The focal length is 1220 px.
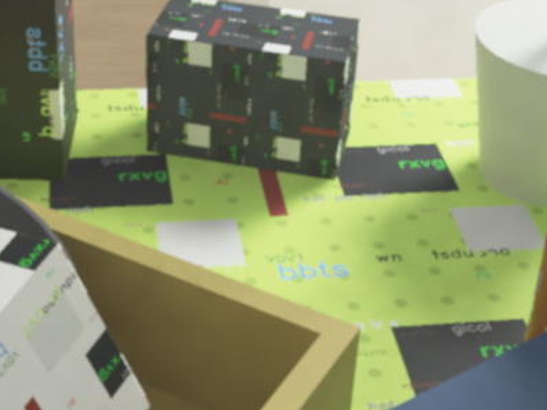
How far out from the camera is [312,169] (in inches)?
29.23

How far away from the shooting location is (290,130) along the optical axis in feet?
2.396

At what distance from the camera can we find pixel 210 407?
57.2 cm

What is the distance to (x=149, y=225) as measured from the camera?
0.697 m

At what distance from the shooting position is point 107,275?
22.12 inches

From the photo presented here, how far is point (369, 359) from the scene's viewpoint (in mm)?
614

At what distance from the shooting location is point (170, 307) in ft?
1.809

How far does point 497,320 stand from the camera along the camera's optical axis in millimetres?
644

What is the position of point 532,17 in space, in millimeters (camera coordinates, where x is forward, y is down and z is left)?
(727, -112, -155)

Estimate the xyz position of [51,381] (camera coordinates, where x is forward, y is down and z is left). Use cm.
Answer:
(41.5, 6.0, 7.5)

